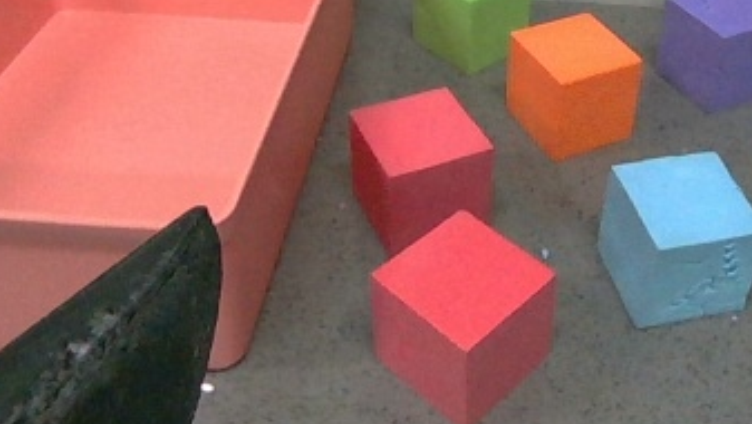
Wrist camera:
To face the red block @ column 463, row 306 head-on, the arm should shift in its camera frame down.
Comparing distances from the fingertips to the plain blue block @ column 679, row 228 and to the orange block @ column 576, row 79, the shorter one belongs to the plain blue block.
The approach-axis offset between the TCP and the red block @ column 463, row 306 is 20 cm.
With respect to the gripper tips, the lateral displacement of the red block @ column 463, row 306 is 3 cm left.
